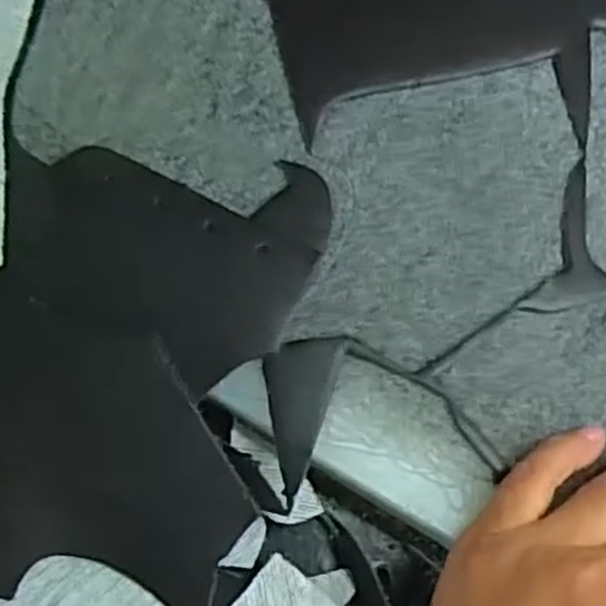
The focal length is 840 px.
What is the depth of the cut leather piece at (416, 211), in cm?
32.4
